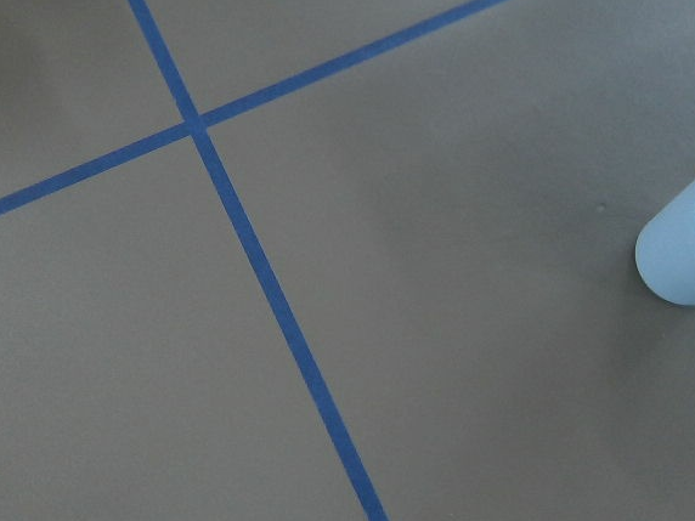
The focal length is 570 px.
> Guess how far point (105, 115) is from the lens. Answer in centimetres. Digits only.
35.8
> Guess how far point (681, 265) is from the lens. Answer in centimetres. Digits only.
29.0
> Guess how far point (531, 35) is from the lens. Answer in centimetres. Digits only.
37.8
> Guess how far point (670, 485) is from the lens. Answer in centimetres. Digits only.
31.2
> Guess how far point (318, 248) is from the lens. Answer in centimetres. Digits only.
34.1
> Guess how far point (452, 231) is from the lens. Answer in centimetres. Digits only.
34.5
